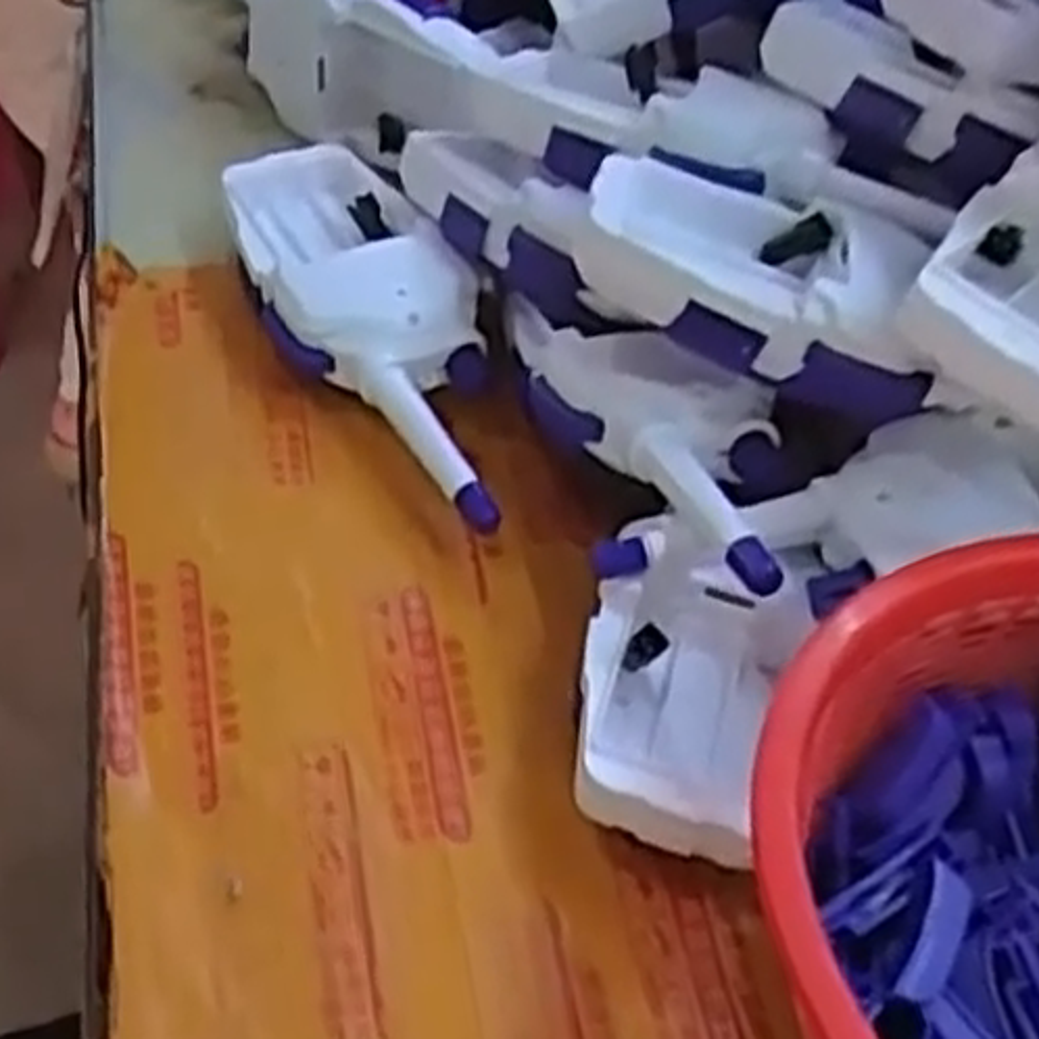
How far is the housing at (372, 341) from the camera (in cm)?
46.8
